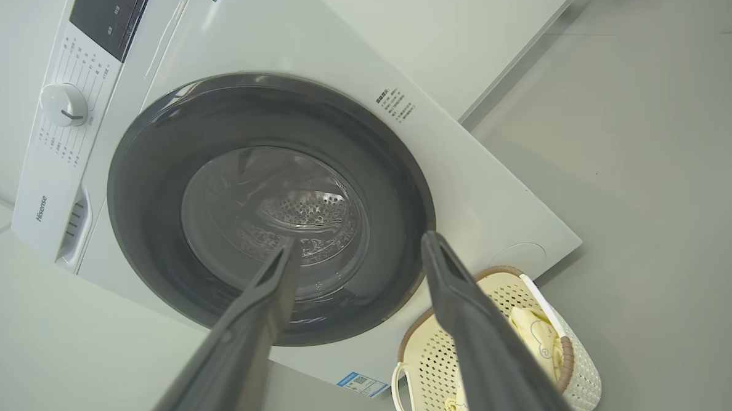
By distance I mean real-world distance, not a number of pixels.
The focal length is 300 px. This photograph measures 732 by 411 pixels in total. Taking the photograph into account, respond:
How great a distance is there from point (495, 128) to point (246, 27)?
0.875m

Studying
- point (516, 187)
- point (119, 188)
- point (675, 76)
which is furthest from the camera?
point (675, 76)

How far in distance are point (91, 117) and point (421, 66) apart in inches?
33.90

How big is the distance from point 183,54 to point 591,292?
0.690m

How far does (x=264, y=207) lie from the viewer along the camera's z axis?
502mm

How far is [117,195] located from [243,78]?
0.777 feet

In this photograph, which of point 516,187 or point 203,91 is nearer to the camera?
point 203,91

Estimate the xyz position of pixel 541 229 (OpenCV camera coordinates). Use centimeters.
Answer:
(29.1, 4.0, 51.4)

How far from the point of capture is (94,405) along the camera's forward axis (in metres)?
0.888

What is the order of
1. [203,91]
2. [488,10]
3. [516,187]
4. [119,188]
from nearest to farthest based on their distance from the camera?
1. [203,91]
2. [119,188]
3. [516,187]
4. [488,10]

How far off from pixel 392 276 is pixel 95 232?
0.459 m

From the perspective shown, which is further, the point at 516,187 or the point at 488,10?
the point at 488,10

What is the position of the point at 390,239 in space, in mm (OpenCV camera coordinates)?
(37, 52, 472)

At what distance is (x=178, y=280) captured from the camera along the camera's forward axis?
1.621 feet

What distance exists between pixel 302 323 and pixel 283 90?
1.304ft

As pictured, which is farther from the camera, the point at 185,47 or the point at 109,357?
the point at 109,357

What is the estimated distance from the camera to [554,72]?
0.915m

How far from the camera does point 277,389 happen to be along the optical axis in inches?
48.00

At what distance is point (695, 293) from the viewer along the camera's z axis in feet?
1.310

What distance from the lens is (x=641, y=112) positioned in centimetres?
61.4

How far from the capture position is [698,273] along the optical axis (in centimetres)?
40.9

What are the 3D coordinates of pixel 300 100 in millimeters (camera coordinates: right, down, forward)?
(-75, -121, 353)

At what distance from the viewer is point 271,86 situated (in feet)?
1.124
